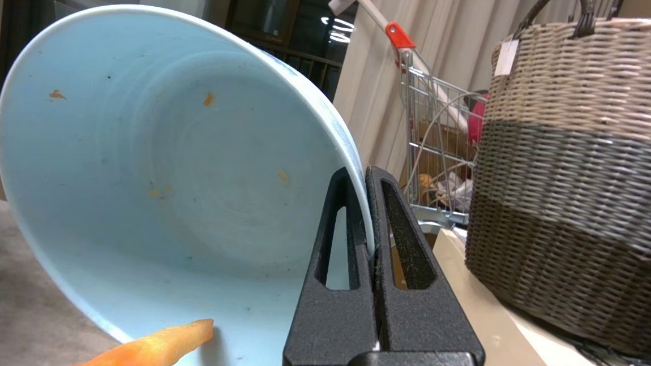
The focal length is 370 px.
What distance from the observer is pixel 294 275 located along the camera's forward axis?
18.7 centimetres

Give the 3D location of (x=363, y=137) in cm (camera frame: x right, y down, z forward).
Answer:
(17.1, -20.6, 165.1)

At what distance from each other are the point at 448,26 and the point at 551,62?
1.163 metres

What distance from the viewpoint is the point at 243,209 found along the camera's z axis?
189 millimetres

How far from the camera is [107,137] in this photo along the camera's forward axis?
158mm

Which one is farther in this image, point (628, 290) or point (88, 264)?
point (628, 290)

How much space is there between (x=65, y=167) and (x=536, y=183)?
0.523m

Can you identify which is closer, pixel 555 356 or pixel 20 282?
pixel 555 356

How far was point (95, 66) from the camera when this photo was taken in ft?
0.437

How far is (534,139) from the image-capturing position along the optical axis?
0.492 metres

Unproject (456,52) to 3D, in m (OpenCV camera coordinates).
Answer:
(0.564, -0.559, 1.558)

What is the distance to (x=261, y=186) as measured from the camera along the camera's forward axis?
7.21 inches

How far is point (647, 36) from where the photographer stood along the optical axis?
413 millimetres

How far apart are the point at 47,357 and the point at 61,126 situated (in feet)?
3.030

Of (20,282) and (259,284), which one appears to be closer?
(259,284)

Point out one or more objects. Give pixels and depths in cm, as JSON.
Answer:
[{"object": "woven basket", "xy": [587, 171], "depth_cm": 44.9}, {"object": "dish", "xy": [157, 182], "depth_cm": 18.0}]

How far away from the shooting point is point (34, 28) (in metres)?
1.777

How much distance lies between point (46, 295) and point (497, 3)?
6.314 feet
